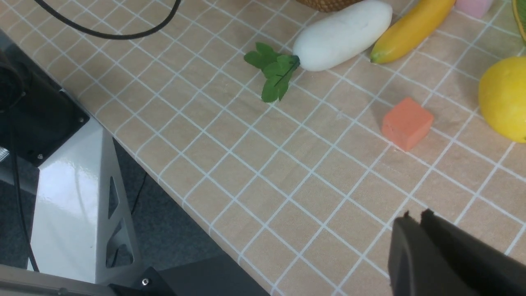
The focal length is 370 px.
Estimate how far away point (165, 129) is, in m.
0.485
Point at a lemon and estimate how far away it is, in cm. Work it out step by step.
Position in the image: (503, 98)
Edge pixels: (502, 59), (502, 135)
Apparent span = 135 - 59 = 76 px
Physical span ≈ 7.4 cm
Distance = focal length * physical span / apparent span = 370 * 7.4 / 76 = 36.0 cm
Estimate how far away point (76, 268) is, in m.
0.486
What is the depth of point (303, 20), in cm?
51.7
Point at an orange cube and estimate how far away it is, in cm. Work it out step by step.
Position in the image: (407, 123)
Edge pixels: (392, 142), (421, 106)
Apparent span = sqrt((421 - 392)^2 + (142 - 106)^2) = 46 px
Physical span ≈ 4.7 cm
Distance = focal length * physical span / apparent span = 370 * 4.7 / 46 = 37.8 cm
